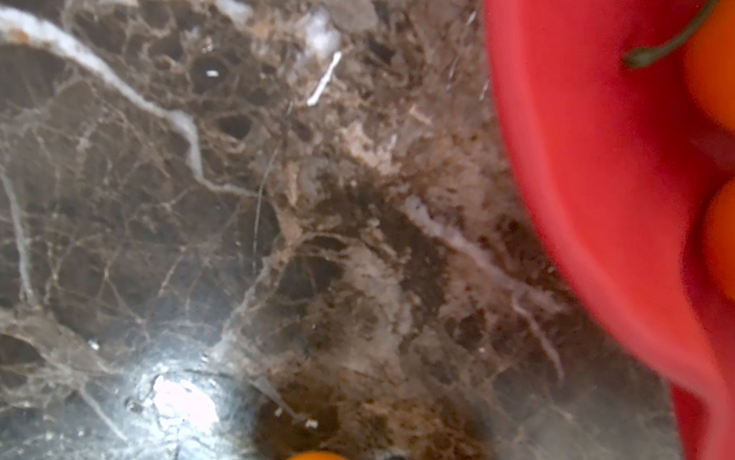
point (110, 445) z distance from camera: 9.2 cm
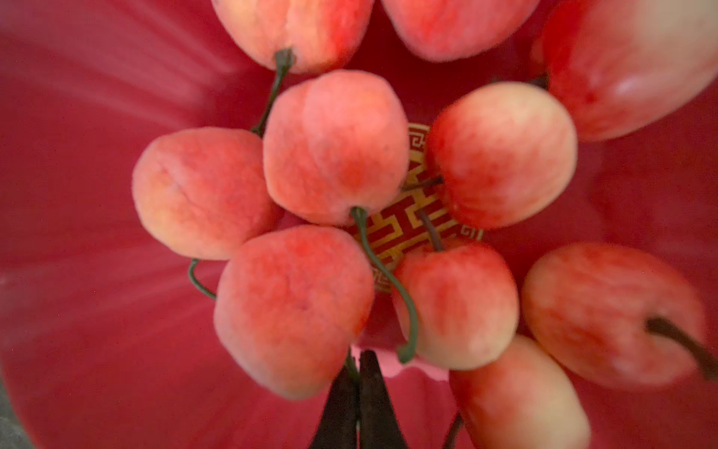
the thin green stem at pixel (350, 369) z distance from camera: 8.1 cm
